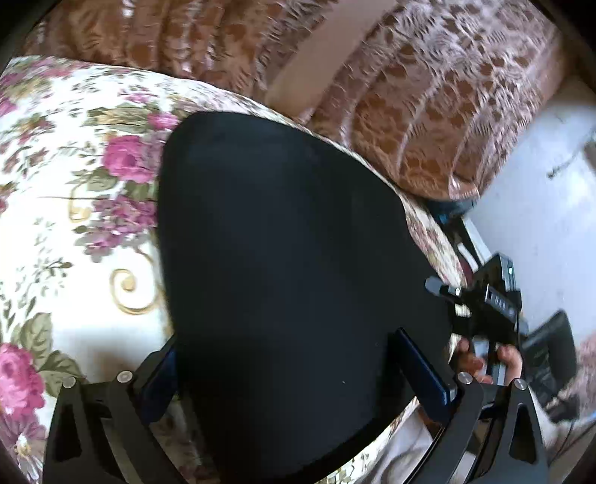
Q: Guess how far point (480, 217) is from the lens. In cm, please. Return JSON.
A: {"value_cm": 104.7}
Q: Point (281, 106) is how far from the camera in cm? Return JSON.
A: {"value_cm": 46.1}
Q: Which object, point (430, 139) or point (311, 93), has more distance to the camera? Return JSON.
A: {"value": "point (430, 139)"}
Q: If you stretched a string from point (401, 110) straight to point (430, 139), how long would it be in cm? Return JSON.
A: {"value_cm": 12.9}
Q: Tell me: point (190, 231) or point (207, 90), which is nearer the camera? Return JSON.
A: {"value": "point (190, 231)"}
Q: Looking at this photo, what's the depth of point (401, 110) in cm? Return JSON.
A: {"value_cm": 54.2}
